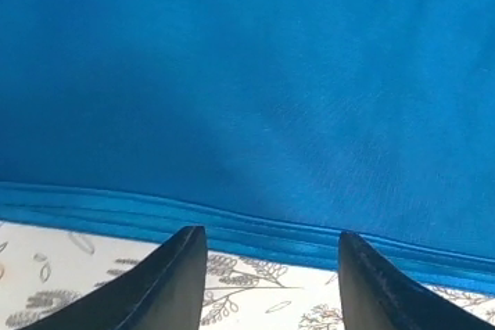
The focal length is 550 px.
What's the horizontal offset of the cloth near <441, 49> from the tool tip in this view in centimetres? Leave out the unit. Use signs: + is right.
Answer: 5.3
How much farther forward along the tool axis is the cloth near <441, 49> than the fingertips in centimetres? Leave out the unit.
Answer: 5.7
